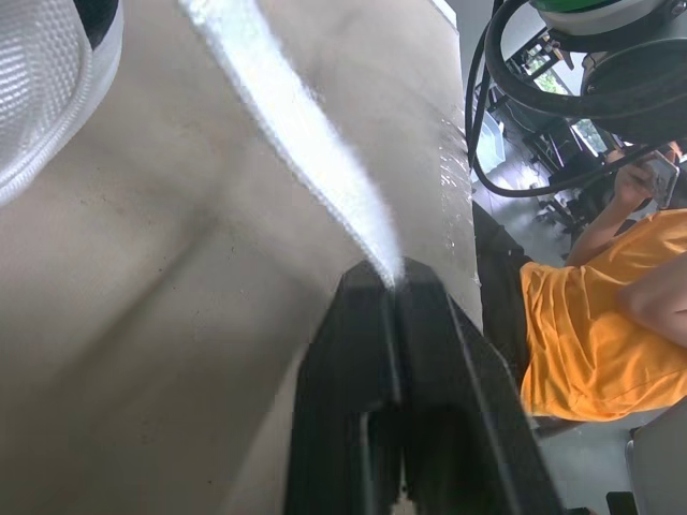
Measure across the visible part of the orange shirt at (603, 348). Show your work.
Physical size: about 36.1 cm
Opposite edges: (603, 252), (603, 420)
Size in the image = 420 - 252 = 168 px
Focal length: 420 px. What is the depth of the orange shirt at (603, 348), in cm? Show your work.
Distance = focal length * physical size / size in the image = 420 * 36.1 / 168 = 90.2 cm
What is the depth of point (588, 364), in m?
0.845
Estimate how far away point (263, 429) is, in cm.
9.7
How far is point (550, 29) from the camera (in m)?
0.197
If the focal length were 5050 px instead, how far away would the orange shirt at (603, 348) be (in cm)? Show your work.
Distance = focal length * physical size / size in the image = 5050 * 36.1 / 168 = 1085.1 cm
